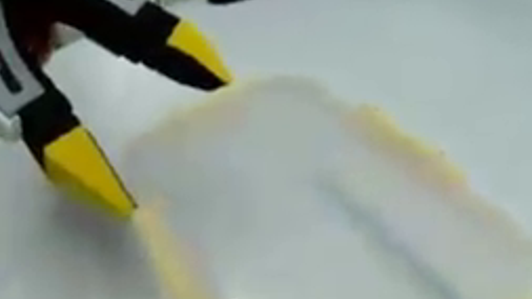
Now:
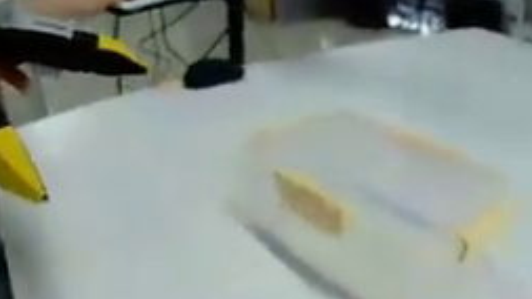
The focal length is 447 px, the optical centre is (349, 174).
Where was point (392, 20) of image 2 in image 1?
out of view
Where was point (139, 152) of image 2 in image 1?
[140, 89]
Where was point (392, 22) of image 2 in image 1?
out of view
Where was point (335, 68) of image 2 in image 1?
out of view
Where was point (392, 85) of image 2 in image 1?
out of view
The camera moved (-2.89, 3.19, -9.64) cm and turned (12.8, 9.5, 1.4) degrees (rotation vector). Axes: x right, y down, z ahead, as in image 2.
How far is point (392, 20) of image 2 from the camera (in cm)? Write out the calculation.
Same point in image 1: out of view, so can't triangulate
Depth by eye: about 497.6 cm
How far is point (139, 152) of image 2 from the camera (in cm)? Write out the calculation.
Same point in image 1: (140, 89)
Lens distortion: too large to triangulate
Depth by eye: about 44.4 cm
